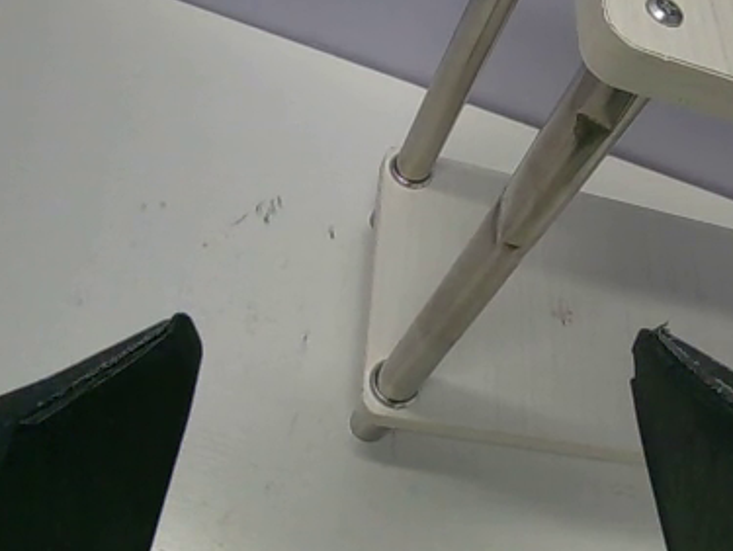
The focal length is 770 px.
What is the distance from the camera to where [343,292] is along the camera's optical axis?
1.782ft

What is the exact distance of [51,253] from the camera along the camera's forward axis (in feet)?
1.662

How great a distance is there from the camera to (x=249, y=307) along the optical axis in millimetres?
520

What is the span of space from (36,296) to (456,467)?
0.284 m

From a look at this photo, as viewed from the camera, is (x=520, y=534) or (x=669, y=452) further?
(x=520, y=534)

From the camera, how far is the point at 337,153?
603 millimetres

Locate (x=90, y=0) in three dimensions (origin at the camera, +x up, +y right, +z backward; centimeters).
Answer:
(21.8, -21.7, -61.9)

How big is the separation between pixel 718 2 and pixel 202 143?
1.386ft

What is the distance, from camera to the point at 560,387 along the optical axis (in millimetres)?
470

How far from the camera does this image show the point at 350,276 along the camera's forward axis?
55.0 centimetres

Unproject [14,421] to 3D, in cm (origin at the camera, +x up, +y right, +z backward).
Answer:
(-1.8, -4.3, -9.8)

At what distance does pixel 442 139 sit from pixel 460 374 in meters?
0.150

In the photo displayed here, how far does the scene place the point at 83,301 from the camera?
19.49 inches

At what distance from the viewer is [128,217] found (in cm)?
53.1

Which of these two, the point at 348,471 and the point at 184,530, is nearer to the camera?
the point at 184,530

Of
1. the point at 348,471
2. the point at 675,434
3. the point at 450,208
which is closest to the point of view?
the point at 675,434

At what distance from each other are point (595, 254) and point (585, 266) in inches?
0.59

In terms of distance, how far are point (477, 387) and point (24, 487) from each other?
0.379 metres

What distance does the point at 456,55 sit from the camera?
0.429 m

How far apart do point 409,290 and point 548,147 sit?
23.0cm

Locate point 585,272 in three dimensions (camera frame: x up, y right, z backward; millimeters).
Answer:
(2, 152, -521)

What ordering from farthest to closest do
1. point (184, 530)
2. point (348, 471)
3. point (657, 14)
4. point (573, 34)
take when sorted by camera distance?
point (573, 34), point (348, 471), point (184, 530), point (657, 14)

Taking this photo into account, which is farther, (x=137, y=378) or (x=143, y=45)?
(x=143, y=45)
